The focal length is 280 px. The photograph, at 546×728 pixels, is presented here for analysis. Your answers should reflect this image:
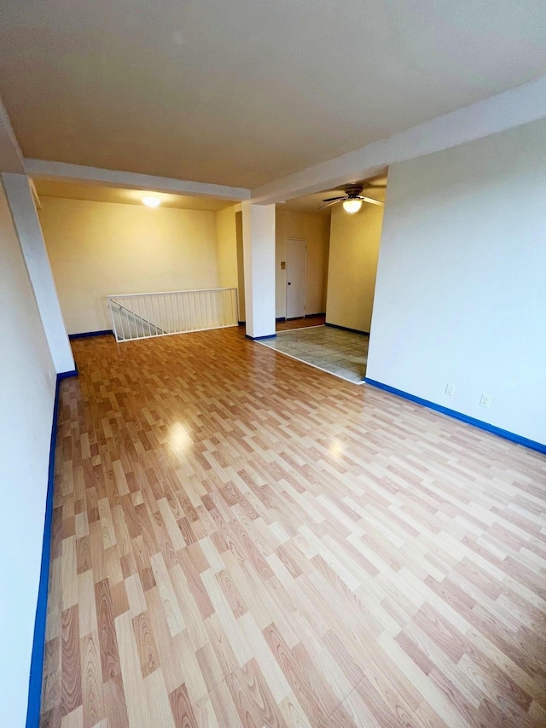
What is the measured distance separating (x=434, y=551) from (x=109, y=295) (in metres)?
6.36

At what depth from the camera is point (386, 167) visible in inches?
114

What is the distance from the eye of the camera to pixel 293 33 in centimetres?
145

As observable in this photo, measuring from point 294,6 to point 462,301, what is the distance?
2.37 meters

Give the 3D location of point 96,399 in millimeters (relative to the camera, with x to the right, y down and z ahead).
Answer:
(-2053, 418, 3250)

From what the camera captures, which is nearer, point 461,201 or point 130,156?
point 461,201

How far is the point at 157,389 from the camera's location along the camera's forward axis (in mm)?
3516

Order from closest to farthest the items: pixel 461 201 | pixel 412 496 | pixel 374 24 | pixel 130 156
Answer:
pixel 374 24, pixel 412 496, pixel 461 201, pixel 130 156

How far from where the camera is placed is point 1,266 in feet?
6.49

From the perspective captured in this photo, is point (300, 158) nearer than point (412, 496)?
No

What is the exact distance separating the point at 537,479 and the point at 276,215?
675 centimetres

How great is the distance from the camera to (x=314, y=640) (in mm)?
1174

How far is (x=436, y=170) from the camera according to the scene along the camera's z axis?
2531mm

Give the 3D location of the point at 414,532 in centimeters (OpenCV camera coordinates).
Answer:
(83, 100, 165)

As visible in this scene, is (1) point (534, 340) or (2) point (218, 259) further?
(2) point (218, 259)

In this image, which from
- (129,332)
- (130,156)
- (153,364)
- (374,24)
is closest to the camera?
(374,24)

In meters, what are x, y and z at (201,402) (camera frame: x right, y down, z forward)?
(-0.82, 0.44, 3.19)

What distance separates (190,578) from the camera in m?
1.41

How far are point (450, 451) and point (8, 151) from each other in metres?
4.66

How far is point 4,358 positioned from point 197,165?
3087mm

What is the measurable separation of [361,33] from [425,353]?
2.51 metres

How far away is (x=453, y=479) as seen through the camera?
2061 mm

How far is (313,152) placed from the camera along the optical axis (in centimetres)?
308
